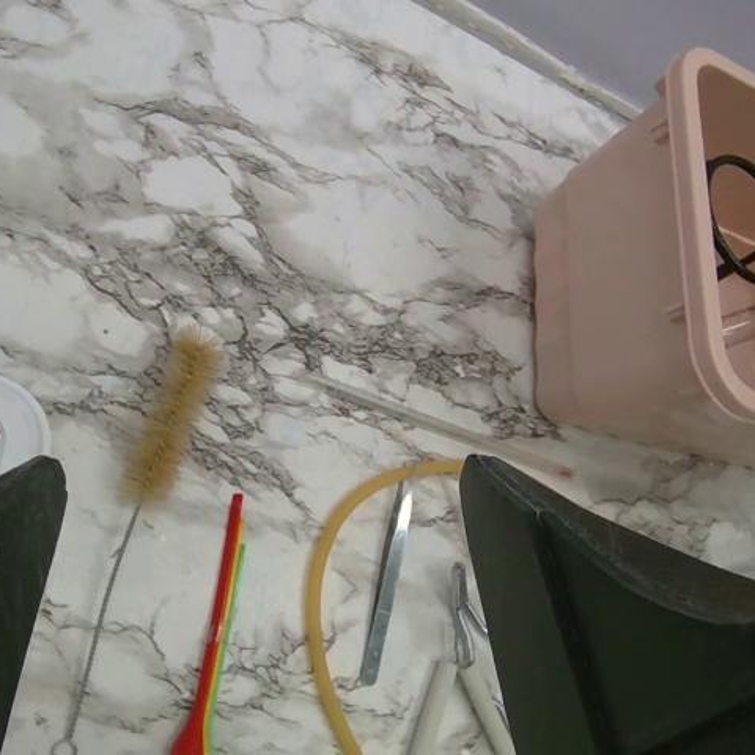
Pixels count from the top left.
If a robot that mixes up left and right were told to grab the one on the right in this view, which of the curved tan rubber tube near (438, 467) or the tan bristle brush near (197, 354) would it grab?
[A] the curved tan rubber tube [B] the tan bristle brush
B

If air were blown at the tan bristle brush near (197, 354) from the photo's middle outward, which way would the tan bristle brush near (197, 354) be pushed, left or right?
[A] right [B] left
B

